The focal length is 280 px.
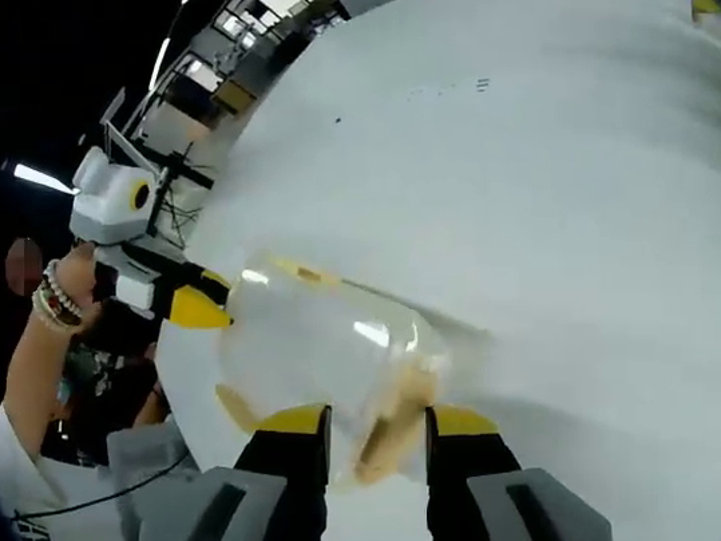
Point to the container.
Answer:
(335, 339)

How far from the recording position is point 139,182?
177 mm

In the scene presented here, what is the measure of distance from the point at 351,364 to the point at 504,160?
19.1 centimetres

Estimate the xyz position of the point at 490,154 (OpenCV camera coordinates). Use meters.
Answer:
(0.106, -0.097, 0.203)

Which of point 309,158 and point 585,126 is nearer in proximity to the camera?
point 585,126

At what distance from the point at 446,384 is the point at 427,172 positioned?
177 mm

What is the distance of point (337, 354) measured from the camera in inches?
6.77

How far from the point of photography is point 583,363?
11.8 centimetres

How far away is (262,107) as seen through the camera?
0.708m

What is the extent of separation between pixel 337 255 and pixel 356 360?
12.6 cm

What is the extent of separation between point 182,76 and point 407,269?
6072 mm

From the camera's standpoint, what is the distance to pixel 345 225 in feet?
0.909

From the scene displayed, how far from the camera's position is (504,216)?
0.590 feet

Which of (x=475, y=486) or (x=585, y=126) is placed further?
(x=585, y=126)

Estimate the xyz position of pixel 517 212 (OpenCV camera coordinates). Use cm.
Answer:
(10.9, -4.2, 17.5)

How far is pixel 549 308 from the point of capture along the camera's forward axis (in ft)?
0.468

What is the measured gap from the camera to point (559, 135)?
6.57 inches

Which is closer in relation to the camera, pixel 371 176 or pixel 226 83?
pixel 371 176
